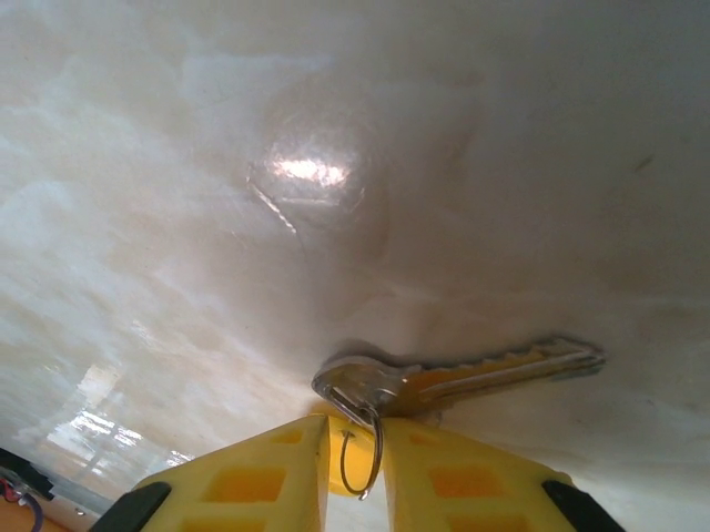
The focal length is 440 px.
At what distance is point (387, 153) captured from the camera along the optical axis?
0.053 m

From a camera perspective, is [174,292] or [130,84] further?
[174,292]

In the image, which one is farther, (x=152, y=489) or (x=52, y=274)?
(x=52, y=274)

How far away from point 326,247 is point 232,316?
0.109 feet

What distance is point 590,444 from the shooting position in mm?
76

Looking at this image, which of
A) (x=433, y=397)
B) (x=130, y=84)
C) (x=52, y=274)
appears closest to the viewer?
(x=130, y=84)

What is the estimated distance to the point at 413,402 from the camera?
0.086 metres

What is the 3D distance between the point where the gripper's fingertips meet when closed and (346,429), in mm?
7

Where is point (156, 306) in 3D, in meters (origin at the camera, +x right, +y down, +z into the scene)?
(-0.045, 0.008, 0.099)

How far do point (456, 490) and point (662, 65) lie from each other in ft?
0.213

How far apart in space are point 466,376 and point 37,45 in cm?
8.3

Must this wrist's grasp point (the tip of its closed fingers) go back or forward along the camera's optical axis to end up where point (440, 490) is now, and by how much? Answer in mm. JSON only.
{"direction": "back", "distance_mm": 23}

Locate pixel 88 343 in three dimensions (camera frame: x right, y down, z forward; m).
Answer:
(-0.080, 0.022, 0.130)

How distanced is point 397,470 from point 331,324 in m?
0.027

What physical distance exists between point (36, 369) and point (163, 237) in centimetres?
13.0

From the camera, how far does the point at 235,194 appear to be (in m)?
0.067

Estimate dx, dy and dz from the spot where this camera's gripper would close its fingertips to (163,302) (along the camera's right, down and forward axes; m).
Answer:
(-0.043, -0.028, 0.004)

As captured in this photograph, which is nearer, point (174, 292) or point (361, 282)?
point (361, 282)

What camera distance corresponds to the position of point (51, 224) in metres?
0.093

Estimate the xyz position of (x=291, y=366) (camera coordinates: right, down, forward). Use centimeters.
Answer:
(-1.4, 2.1, 9.5)

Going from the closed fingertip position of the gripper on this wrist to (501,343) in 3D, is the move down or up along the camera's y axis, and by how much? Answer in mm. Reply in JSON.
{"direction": "up", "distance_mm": 24}

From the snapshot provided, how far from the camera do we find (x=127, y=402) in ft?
0.501

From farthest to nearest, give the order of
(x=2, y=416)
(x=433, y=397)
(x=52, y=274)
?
1. (x=2, y=416)
2. (x=52, y=274)
3. (x=433, y=397)

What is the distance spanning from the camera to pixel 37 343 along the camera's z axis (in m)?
0.146

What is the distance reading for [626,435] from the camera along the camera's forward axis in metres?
0.071

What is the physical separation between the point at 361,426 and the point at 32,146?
85 millimetres

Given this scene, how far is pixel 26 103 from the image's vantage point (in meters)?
0.071
